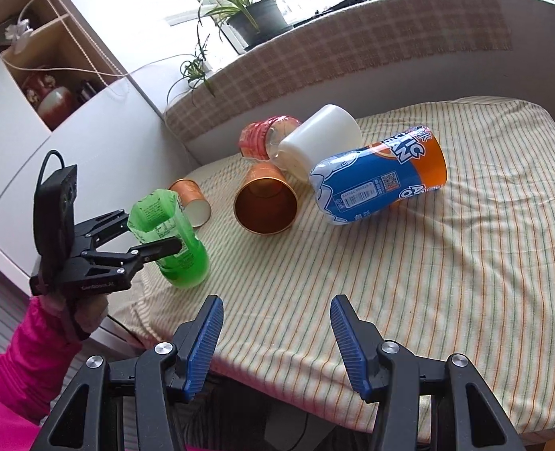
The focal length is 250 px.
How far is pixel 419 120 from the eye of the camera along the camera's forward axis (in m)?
0.292

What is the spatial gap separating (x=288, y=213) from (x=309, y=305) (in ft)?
0.396

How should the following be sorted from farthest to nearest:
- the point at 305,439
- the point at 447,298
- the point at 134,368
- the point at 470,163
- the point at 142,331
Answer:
the point at 305,439, the point at 142,331, the point at 470,163, the point at 447,298, the point at 134,368

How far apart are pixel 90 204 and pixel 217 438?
0.615m

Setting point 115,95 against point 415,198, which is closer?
point 415,198

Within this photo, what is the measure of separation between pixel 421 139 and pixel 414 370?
0.614 ft

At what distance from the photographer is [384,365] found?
0.066 meters

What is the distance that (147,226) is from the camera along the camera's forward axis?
0.220 metres

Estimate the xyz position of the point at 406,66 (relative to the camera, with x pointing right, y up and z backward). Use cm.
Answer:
(24.1, 30.2, -34.8)

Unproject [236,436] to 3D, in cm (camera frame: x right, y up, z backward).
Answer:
(-7.2, -36.7, -31.1)

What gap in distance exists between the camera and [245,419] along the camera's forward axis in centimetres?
34.4

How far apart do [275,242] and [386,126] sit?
0.239m

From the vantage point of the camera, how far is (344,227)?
24.3 cm

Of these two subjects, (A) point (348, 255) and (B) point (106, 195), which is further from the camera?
(B) point (106, 195)

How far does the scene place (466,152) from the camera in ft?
0.684

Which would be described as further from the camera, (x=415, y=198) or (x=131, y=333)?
(x=131, y=333)

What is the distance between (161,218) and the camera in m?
0.221

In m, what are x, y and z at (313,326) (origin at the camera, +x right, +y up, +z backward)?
(0.029, -0.082, -0.188)

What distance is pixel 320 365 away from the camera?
15.6 centimetres

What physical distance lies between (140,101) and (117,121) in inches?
4.15

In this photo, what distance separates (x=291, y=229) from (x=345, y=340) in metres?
0.200

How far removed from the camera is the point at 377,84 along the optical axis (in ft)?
1.319

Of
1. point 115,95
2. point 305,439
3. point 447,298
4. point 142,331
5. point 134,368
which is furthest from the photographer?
point 115,95
